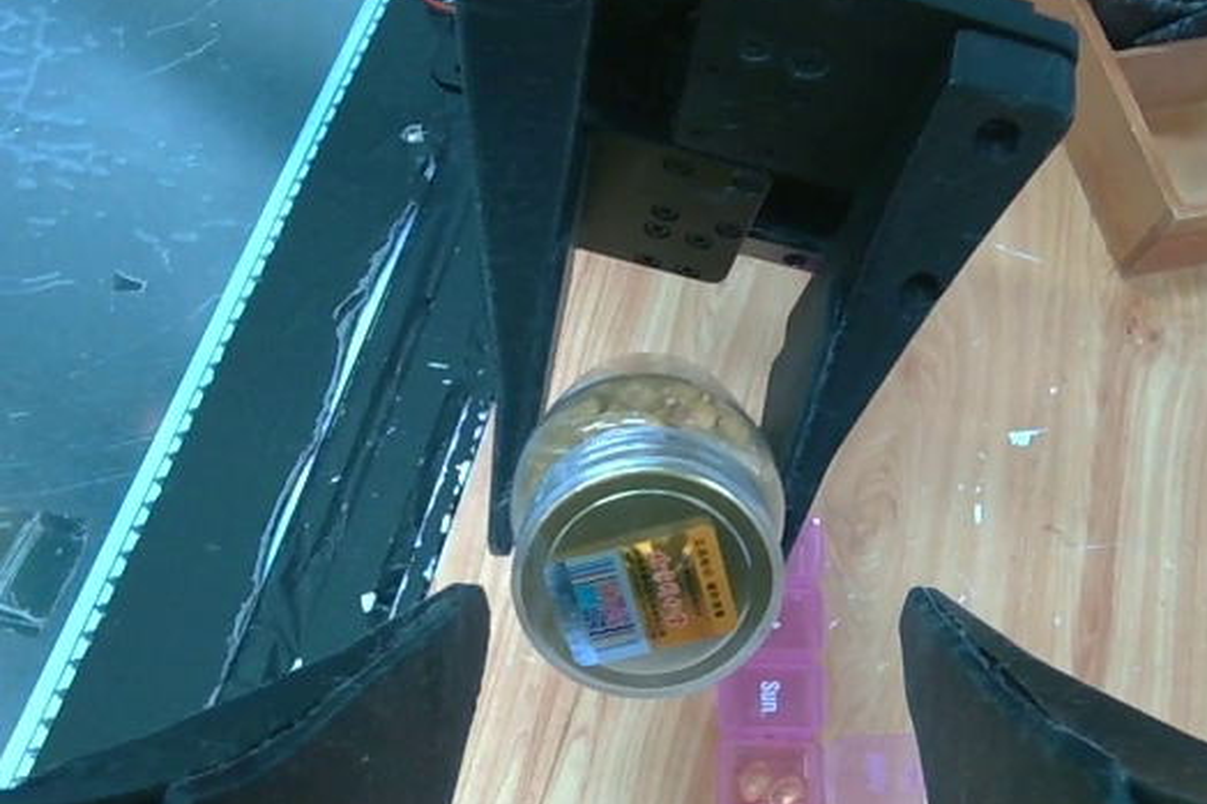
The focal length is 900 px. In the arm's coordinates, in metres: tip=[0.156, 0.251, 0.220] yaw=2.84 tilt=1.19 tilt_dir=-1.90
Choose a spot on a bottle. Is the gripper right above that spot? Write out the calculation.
Bottle: at (648, 489)
Spot straight below the gripper: (691, 612)
Error right in the picture ≈ -0.008 m
Error up in the picture ≈ 0.012 m
Picture right, in the arm's axes = (cos(yaw), sin(yaw)) = (cos(2.84), sin(2.84)) = (-0.955, 0.297)
Picture up, in the arm's axes = (-sin(yaw), cos(yaw)) = (-0.297, -0.955)
Move = error right × picture right + error up × picture up = -0.008 × (-0.955, 0.297) + 0.012 × (-0.297, -0.955) = (0.004, -0.014) m
Target = tip + move = (0.156, 0.251) + (0.004, -0.014) = (0.160, 0.237) m
Distance to move = √(0.004² + (-0.014)²) = 0.015 m
Lined up (within 0.02 m)? 0.015 < 0.02, so yes
